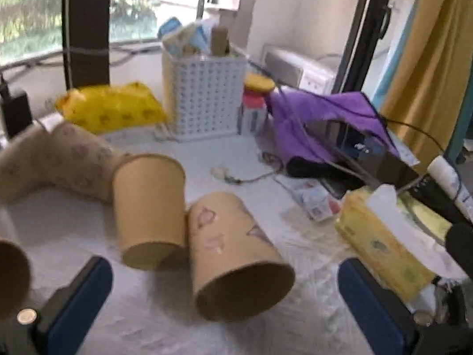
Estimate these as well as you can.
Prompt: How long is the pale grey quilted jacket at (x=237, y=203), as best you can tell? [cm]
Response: I don't see any pale grey quilted jacket in this image.

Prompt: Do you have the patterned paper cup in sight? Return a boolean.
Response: true

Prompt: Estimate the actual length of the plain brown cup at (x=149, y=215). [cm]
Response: 9.6 cm

